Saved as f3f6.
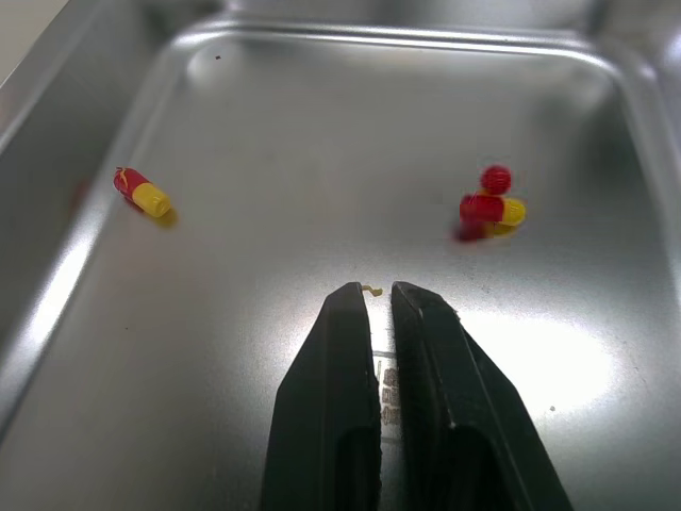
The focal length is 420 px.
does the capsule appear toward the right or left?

left

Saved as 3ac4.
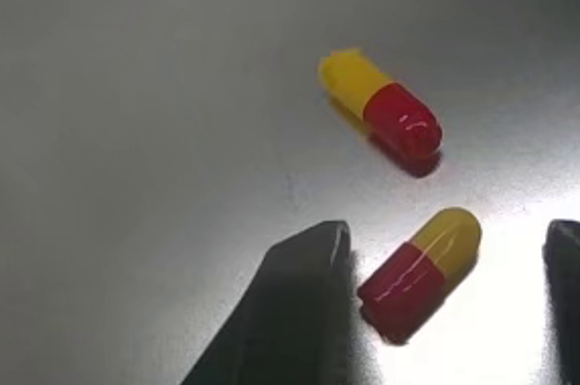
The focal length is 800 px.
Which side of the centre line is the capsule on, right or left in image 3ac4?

right

